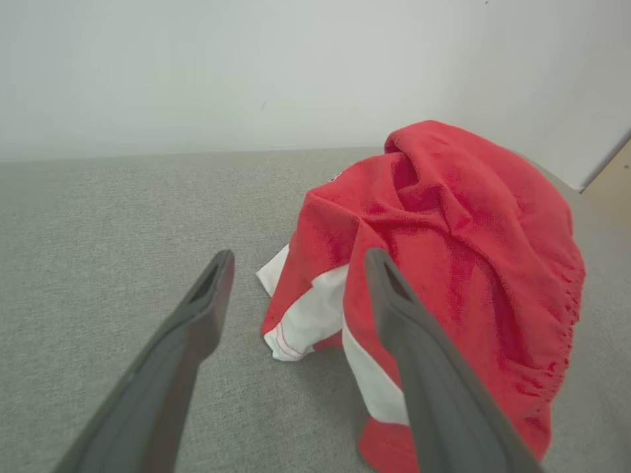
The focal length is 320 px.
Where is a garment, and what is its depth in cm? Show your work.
Pixel: (445, 201)
Edges: (269, 305), (581, 287)
Span in the image = sqrt((581 - 269)**2 + (305 - 287)**2) = 313 px
Real span ~ 17.5 cm
Distance = focal length * real span / span in the image = 320 * 17.5 / 313 = 17.9 cm
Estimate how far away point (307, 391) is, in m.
0.207
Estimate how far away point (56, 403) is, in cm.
17.5
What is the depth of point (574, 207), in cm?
46.8
